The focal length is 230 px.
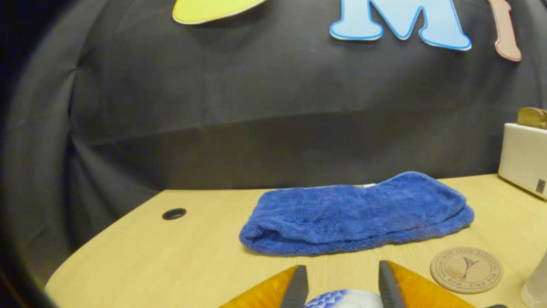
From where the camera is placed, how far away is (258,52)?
1.613 ft

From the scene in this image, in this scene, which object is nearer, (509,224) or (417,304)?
(417,304)

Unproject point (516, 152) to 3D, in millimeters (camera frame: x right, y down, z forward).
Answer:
(543, -18, 292)

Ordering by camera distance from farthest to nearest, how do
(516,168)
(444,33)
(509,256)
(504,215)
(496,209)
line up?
1. (444,33)
2. (516,168)
3. (496,209)
4. (504,215)
5. (509,256)

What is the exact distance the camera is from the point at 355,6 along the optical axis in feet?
1.393

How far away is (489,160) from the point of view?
1.368 ft

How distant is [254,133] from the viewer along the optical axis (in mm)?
530

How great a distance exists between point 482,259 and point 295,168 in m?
0.435

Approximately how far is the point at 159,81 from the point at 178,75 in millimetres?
59

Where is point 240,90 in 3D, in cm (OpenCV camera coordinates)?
(-8.3, -16.7, 51.4)

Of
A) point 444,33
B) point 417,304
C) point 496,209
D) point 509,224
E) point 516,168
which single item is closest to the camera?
point 417,304

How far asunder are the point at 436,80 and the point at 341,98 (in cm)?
24.9

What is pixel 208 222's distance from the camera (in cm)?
41.3

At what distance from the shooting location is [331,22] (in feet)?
1.466

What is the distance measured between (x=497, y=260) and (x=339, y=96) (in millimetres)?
465

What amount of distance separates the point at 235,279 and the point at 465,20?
2.738ft

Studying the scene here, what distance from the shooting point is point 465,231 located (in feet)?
0.761

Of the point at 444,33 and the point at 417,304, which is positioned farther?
the point at 444,33

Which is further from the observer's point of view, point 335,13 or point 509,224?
point 335,13

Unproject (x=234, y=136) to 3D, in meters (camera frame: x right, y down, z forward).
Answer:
(-0.095, -0.047, 0.540)

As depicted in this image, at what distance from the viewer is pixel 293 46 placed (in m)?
0.476

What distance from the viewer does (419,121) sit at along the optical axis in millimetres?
449

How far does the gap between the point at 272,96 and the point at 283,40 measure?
0.157 meters
